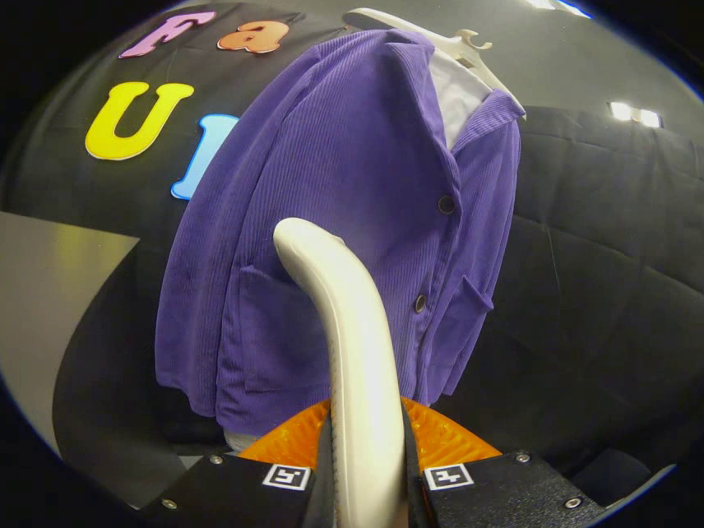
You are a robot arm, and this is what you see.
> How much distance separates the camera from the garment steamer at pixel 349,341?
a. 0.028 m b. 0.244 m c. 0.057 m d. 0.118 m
d.
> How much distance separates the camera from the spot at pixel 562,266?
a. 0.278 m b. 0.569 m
b.
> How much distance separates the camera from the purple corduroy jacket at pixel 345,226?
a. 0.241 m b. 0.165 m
a.
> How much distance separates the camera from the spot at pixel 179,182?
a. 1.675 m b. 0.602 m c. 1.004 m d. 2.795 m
b.
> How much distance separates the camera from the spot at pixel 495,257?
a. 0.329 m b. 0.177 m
a.
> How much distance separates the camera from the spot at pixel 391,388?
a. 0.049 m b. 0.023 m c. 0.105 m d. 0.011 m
c.
